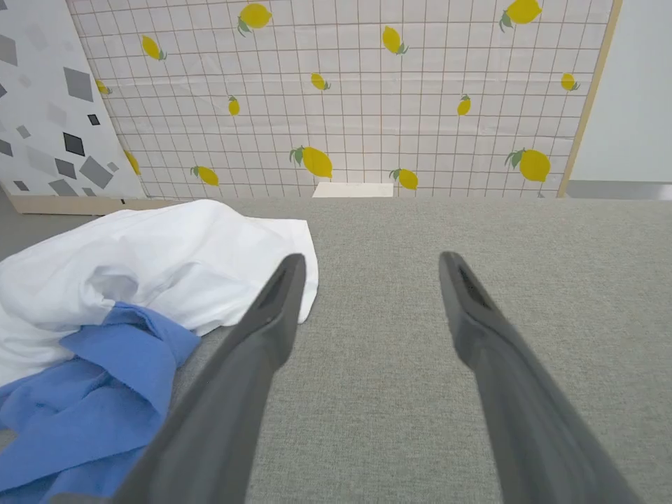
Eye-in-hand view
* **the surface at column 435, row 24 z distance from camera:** 71 cm.
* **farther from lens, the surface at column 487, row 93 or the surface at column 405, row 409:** The surface at column 487, row 93.
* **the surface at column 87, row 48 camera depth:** 85 cm.
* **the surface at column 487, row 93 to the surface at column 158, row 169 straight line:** 94 cm.
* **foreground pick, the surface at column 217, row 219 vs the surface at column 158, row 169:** The surface at column 217, row 219.
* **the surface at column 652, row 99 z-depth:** 85 cm.
